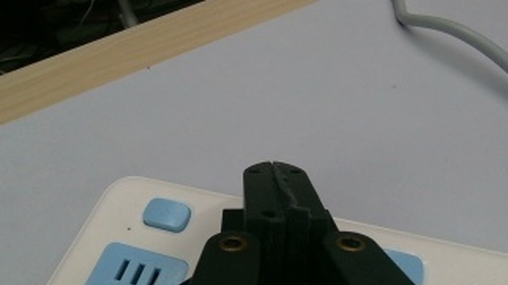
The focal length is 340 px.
[request] Measure the width of the small blue switch button at x=168, y=213 from the image. (Unit: centimetres)
[reply] 1.2 centimeters
[request] How far away does the small blue switch button at x=168, y=213 sit from the point where this was shot?
[1] 13.3 centimeters [2] 103.8 centimeters [3] 26.3 centimeters [4] 52.3 centimeters
[reply] [1] 13.3 centimeters
[request] Please estimate how far the small blue switch button at x=168, y=213 lies from the white power strip at x=463, y=266.
[1] 10.5 centimeters [2] 6.0 centimeters [3] 18.5 centimeters
[reply] [1] 10.5 centimeters
